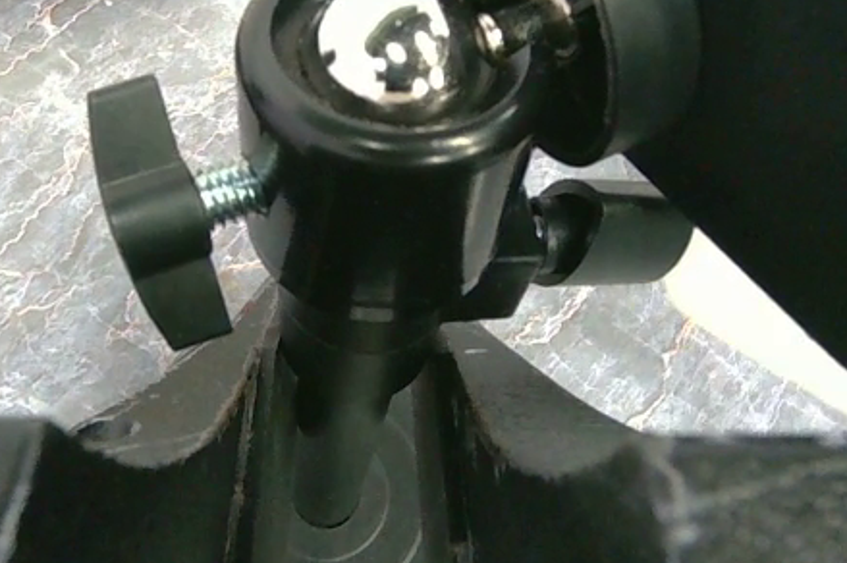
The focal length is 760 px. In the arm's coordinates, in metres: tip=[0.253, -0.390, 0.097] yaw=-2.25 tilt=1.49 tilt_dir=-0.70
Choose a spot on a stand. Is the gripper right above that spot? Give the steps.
Stand: pixel (386, 134)
Spot straight below the gripper: (359, 288)
Offset right in the image: about -0.013 m (as if seen from straight overhead; perspective puts the point's pixel right of the landing spot)
Offset up in the image: about -0.026 m (as if seen from straight overhead; perspective puts the point's pixel above the landing spot)
Image right, in the arm's axes = (cos(yaw), sin(yaw)) = (cos(-2.25), sin(-2.25)) = (-0.628, -0.778)
Image up, in the arm's axes = (-sin(yaw), cos(yaw)) = (0.778, -0.628)
Move = offset right * image right + offset up * image up = -0.013 * (-0.628, -0.778) + (-0.026) * (0.778, -0.628) = (-0.012, 0.026) m
Goal = tip + move = (0.253, -0.390) + (-0.012, 0.026) = (0.241, -0.364) m
Length of the move = sqrt((-0.012)^2 + 0.026^2) = 0.029 m
Lined up (within 0.02 m)? 0.029 >= 0.02, so no
